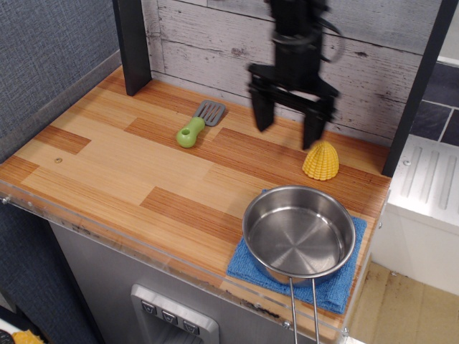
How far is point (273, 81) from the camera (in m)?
0.43
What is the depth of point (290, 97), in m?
0.44
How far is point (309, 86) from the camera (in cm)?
41.4
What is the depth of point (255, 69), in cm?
44.6
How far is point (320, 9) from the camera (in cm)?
38.1
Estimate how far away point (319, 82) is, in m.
0.42
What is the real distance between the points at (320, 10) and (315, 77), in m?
0.07
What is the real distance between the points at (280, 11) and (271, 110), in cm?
12.0
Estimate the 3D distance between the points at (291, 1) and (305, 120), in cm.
11.0
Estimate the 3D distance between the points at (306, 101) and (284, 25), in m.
0.08
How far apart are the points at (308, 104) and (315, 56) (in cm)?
4.7
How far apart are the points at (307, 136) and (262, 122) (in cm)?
6.0
